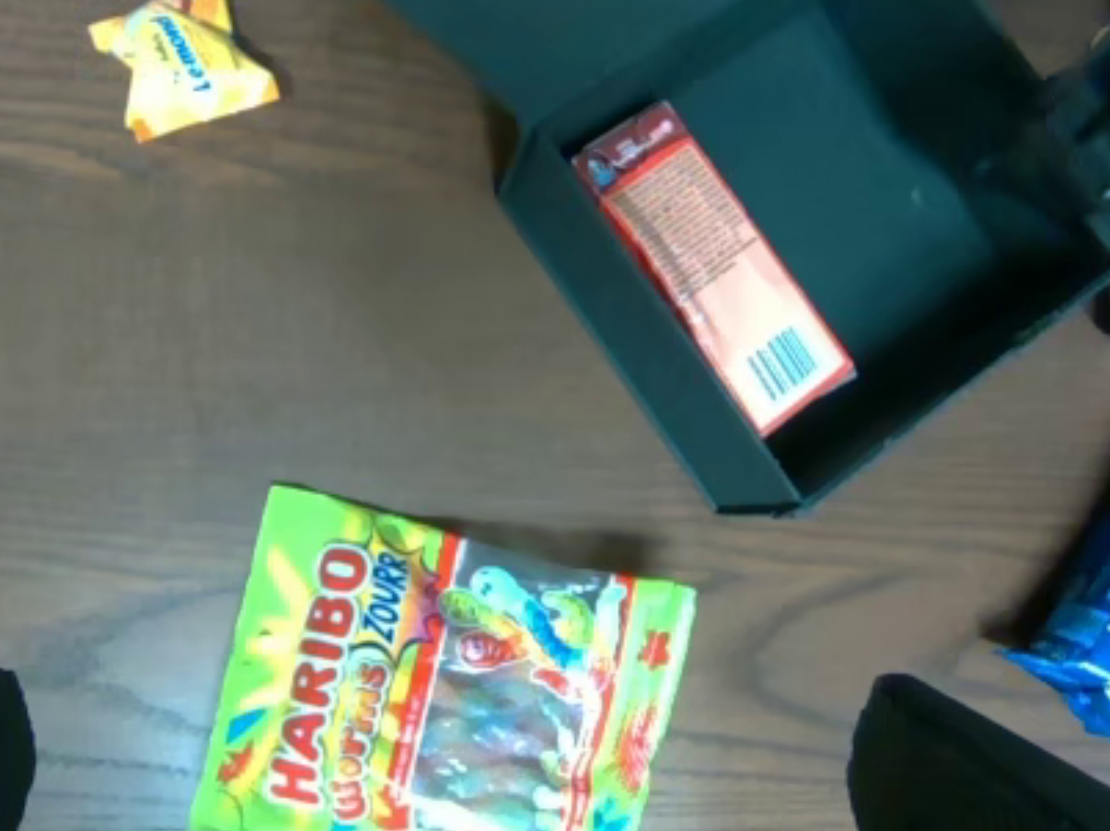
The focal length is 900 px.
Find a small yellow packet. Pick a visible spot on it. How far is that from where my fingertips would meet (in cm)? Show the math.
Where the fingertips would meet: pixel (427, 719), depth ~ 9.5 cm
Small yellow packet: pixel (202, 81), depth ~ 38.0 cm
Ahead = object depth - fingertip depth = 38.0 - 9.5 = 28.5 cm
Right of the fingertips ~ -9.8 cm
Down from the fingertips ~ -17.0 cm
Straight-line distance = sqrt(ahead**2 + right**2 + down**2) = sqrt(28.5**2 + (-9.8)**2 + (-17.0)**2) = 34.6 cm
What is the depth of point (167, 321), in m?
0.403
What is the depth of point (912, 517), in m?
0.422
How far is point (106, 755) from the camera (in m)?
0.379
